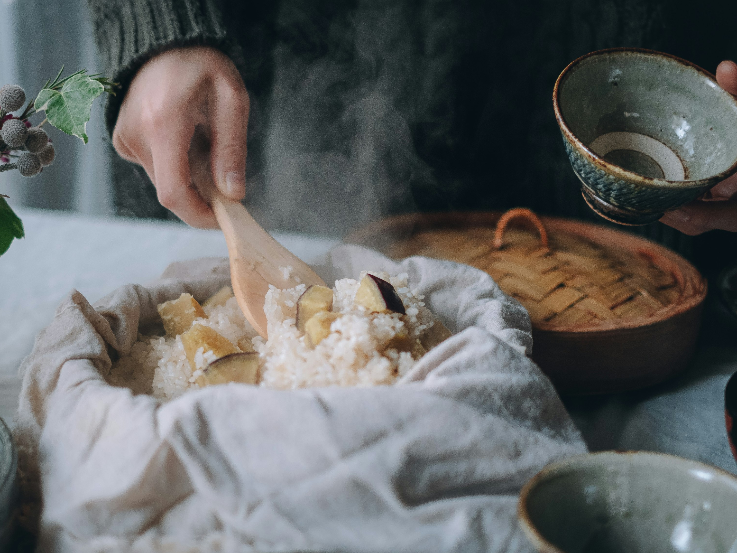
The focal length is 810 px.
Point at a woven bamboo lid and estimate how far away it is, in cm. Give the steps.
Pixel: (554, 272)
Endpoints: (394, 244), (674, 300)
Size in pixels = sqrt((674 - 394)^2 + (300 - 244)^2) = 286 px
Actual size ≈ 19.0 cm
Distance = focal length * actual size / size in pixels = 810 * 19.0 / 286 = 53.8 cm
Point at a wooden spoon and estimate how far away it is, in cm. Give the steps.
Pixel: (247, 246)
Endpoints: (191, 143), (266, 337)
Size in pixels = sqrt((266 - 191)^2 + (337 - 143)^2) = 208 px
Actual size ≈ 12.9 cm
Distance = focal length * actual size / size in pixels = 810 * 12.9 / 208 = 50.2 cm
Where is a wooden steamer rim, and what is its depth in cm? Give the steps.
Pixel: (554, 224)
Endpoints: (352, 233), (705, 289)
Size in pixels = sqrt((705 - 352)^2 + (289 - 233)^2) = 357 px
Actual size ≈ 25.5 cm
Distance = focal length * actual size / size in pixels = 810 * 25.5 / 357 = 57.9 cm
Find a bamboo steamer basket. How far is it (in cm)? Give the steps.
Pixel: (575, 321)
Endpoints: (368, 225), (693, 343)
Size in pixels = sqrt((693 - 368)^2 + (343 - 225)^2) = 346 px
Actual size ≈ 22.3 cm
Distance = focal length * actual size / size in pixels = 810 * 22.3 / 346 = 52.2 cm
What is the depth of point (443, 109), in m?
0.714
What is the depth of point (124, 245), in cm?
71.0
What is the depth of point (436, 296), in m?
0.491
